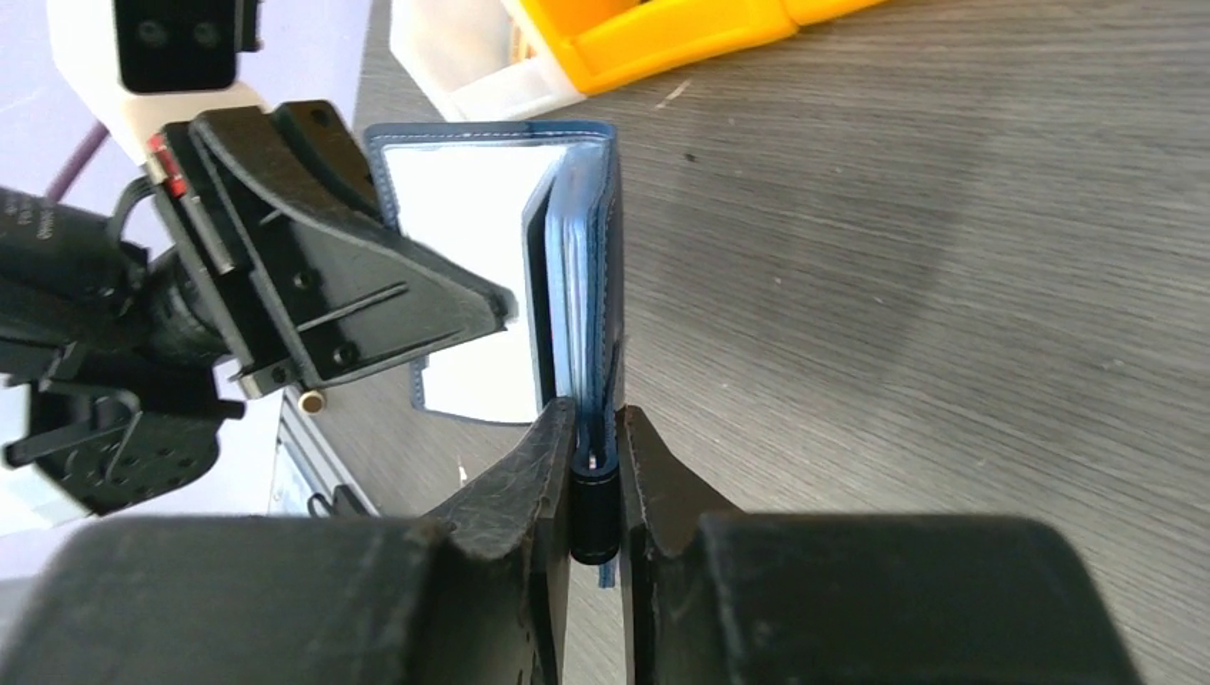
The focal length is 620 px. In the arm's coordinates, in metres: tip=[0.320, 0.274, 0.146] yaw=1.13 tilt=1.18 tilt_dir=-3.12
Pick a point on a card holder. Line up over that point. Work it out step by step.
Card holder: at (497, 191)
Spot straight below the gripper: (849, 409)
Gap right in the picture ≈ -0.041 m
Gap up in the picture ≈ 0.065 m
Picture right, in the arm's axes = (cos(yaw), sin(yaw)) = (cos(1.13), sin(1.13)) = (0.427, 0.904)
Picture up, in the arm's axes = (-sin(yaw), cos(yaw)) = (-0.904, 0.427)
Move = gap right × picture right + gap up × picture up = -0.041 × (0.427, 0.904) + 0.065 × (-0.904, 0.427) = (-0.076, -0.009) m
Goal = tip + move = (0.320, 0.274) + (-0.076, -0.009) = (0.244, 0.265) m
Length of the move = √((-0.076)² + (-0.009)²) = 0.077 m
Lined up before moving (within 0.02 m)? 0.077 ≥ 0.02, so no
